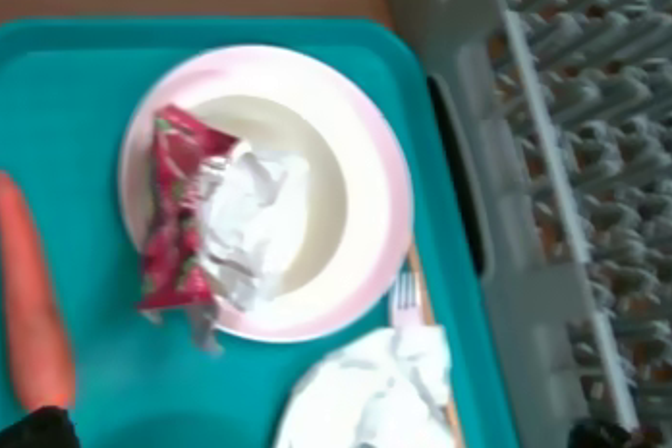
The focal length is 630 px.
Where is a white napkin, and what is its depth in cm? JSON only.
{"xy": [364, 425], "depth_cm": 36.1}
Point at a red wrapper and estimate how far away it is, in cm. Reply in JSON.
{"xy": [188, 141], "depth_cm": 31.5}
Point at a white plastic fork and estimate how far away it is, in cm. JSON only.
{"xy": [406, 296], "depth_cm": 41.8}
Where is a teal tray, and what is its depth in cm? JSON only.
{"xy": [178, 408], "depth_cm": 35.0}
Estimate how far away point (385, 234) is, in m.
0.413
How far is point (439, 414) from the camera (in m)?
0.369
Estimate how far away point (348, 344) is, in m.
0.390
